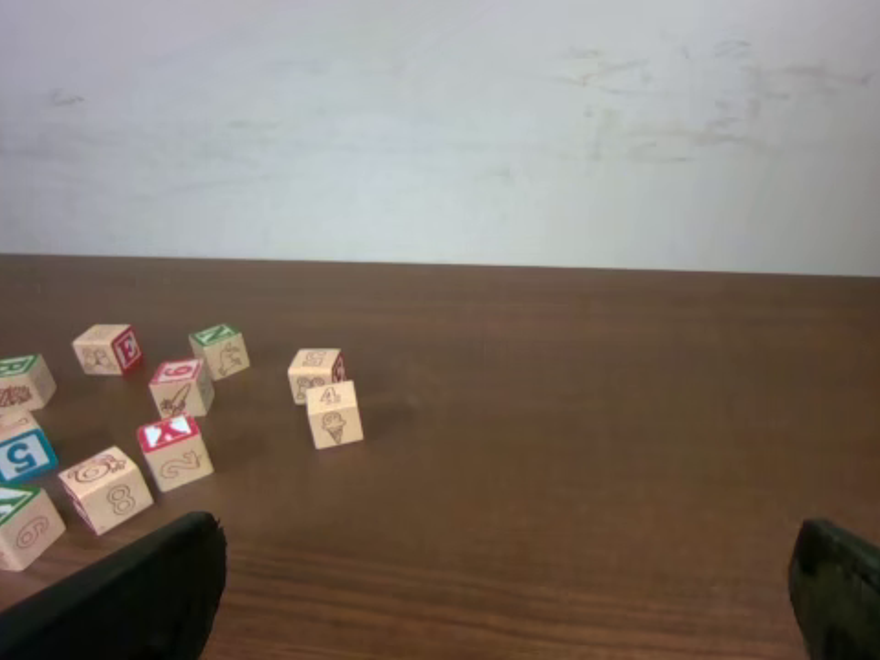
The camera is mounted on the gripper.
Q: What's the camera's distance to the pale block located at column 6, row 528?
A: 29.4 centimetres
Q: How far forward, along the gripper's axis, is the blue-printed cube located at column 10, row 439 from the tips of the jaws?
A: 21.8 centimetres
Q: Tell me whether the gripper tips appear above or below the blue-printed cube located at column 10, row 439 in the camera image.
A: below
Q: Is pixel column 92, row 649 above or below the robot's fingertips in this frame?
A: below
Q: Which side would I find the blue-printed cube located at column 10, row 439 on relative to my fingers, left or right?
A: left
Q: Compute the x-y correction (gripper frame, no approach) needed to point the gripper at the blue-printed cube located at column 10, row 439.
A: left 29.7 centimetres / down 13.5 centimetres
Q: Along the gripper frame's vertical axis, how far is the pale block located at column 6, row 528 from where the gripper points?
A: down 14.2 centimetres
